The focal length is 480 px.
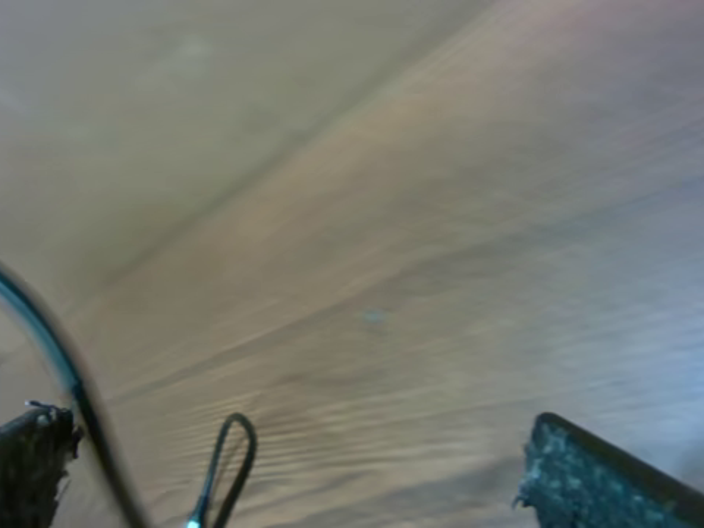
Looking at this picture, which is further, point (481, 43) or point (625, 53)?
point (481, 43)

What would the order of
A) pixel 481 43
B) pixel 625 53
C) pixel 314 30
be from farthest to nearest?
pixel 314 30, pixel 481 43, pixel 625 53

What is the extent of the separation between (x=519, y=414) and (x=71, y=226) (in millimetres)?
477

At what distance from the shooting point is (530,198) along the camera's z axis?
0.759 feet

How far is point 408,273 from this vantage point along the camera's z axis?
0.265m

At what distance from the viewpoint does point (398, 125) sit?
0.315m

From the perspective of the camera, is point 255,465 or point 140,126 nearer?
point 255,465

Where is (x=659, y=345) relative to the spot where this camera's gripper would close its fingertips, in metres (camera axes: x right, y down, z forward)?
(0.116, -0.006, 0.082)

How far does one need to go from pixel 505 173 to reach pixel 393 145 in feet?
0.285

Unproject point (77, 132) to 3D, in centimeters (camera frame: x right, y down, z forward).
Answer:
(-22.8, -10.9, 37.2)

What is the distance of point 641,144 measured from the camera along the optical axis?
20.6cm

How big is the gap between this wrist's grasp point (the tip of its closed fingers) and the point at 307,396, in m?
0.195

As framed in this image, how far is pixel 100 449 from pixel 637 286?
1.566ft

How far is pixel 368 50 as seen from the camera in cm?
32.5

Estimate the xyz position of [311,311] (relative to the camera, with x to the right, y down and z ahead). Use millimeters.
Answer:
(-27, 31, 307)

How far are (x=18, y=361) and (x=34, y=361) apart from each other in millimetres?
125

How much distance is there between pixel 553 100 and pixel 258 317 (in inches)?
9.00

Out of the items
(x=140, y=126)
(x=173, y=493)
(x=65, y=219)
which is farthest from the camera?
(x=65, y=219)

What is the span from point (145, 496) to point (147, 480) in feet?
0.039

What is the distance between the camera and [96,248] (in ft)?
1.708

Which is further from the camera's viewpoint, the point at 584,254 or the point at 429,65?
the point at 429,65

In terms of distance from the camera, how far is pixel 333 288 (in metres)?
0.302

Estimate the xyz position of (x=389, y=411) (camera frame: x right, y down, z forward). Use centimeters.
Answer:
(1.8, 7.4, 24.2)

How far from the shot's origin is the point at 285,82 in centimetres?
34.3

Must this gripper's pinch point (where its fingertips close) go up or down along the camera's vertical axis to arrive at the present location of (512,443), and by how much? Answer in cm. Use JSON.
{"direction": "down", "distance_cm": 3.7}

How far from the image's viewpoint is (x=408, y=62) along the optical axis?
1.077ft

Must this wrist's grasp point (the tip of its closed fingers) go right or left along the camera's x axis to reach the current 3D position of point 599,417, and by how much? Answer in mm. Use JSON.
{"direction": "right", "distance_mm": 98}
